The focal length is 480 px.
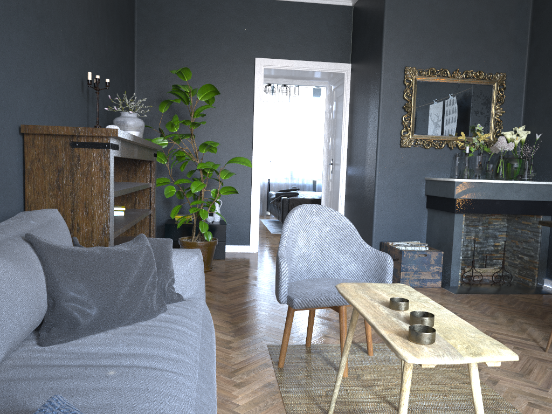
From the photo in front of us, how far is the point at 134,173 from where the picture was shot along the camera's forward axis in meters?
4.16

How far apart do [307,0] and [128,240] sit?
352 centimetres

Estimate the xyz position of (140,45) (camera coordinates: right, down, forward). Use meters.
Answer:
(-1.53, -1.91, 5.38)

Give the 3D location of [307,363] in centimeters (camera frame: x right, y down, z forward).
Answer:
(16, 77, 247)

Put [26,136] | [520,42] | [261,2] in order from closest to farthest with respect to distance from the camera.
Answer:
1. [26,136]
2. [520,42]
3. [261,2]

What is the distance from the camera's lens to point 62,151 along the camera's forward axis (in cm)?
236

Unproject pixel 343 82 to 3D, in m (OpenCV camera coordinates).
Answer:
(0.85, -1.67, 6.03)

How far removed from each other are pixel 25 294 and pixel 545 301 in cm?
388

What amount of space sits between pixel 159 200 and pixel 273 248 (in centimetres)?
152

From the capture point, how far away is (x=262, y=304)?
3.54 m

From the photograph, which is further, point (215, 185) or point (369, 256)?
point (215, 185)

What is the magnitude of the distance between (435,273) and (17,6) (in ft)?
11.9

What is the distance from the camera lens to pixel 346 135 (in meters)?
5.73

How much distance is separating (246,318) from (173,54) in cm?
351

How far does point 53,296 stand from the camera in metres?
1.52

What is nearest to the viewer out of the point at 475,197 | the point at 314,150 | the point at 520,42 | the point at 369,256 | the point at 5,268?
the point at 5,268

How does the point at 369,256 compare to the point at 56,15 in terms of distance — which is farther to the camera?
the point at 56,15

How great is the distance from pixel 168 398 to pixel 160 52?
4893 millimetres

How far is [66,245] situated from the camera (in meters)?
1.87

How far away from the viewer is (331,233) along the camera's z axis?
2669mm

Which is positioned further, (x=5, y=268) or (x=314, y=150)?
(x=314, y=150)

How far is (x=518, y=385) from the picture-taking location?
231cm

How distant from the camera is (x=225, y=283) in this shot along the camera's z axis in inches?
164
